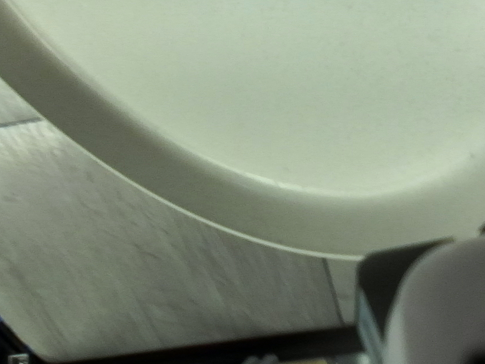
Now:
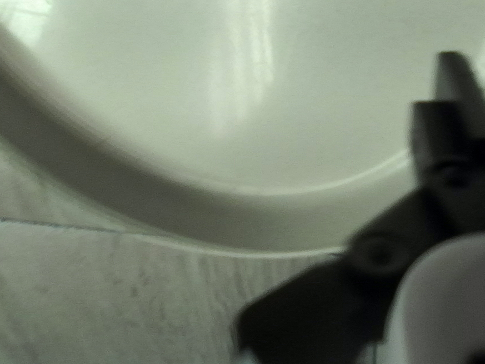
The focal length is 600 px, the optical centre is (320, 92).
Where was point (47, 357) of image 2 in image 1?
[32, 276]
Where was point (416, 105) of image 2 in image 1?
on the gripper
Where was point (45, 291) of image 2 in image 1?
[13, 199]
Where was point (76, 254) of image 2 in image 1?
[30, 148]
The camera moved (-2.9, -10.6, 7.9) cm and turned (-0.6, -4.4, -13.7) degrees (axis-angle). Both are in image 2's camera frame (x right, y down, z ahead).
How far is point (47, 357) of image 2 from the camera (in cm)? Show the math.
Match in image 1: (32, 276)
Lens distortion: small
Without the rotation = (32, 276) rotated by (0.6, 4.4, 13.7) degrees = (54, 198)
Shift in y = 198 - 357 = -159 px
Pixels from centre = 198 - 92 = 106 px
Depth = (focal length * move down - pixels from centre * move ahead) / shift = (600 * (-10.6) - 106 * 7.9) / (-159) = (-6360 - 837.4) / (-159) = -7197.4 / (-159) = 45.3 cm
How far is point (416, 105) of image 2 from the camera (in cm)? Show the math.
Match in image 1: it moves with the camera, so can't triangulate
Depth ~ 14.6 cm
